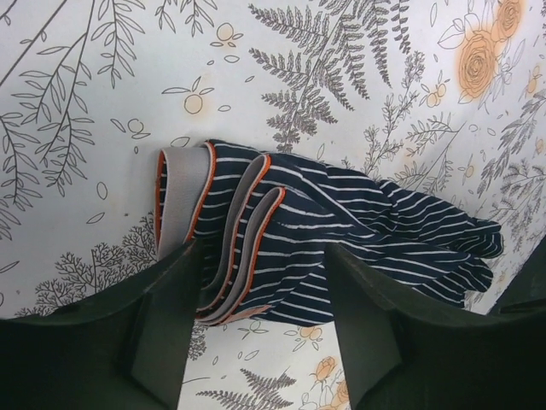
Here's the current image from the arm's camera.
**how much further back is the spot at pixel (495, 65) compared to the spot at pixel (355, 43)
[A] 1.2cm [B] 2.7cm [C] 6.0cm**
[C]

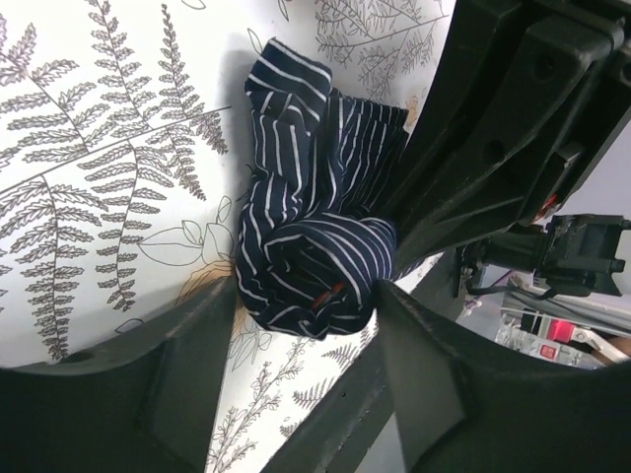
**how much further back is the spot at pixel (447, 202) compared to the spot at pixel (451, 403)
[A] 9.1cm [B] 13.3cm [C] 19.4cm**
[A]

